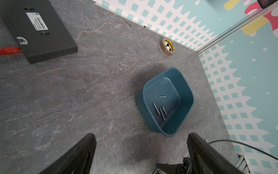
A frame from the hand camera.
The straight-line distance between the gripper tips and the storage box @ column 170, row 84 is 14.7 in.
